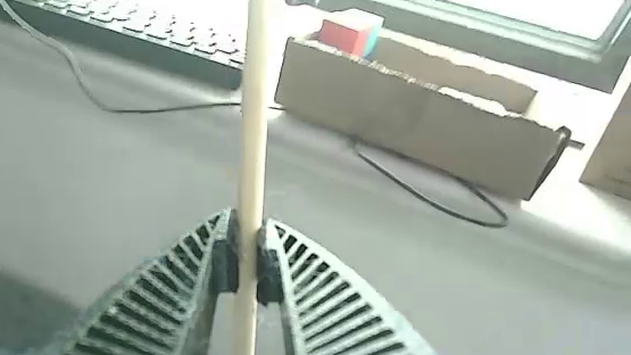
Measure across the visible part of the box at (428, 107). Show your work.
Real span ≈ 18.2 cm
Endpoints: (285, 53), (558, 157)
Span in pixels = √((558 - 285)² + (157 - 53)²) = 292 px
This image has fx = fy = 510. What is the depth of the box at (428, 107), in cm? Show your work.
Distance = focal length × real span / span in pixels = 510 × 18.2 / 292 = 31.8 cm
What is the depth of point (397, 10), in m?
0.690
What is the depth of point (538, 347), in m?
0.377
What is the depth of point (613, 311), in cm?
34.8
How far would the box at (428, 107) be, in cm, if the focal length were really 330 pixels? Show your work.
Distance = focal length × real span / span in pixels = 330 × 18.2 / 292 = 20.6 cm
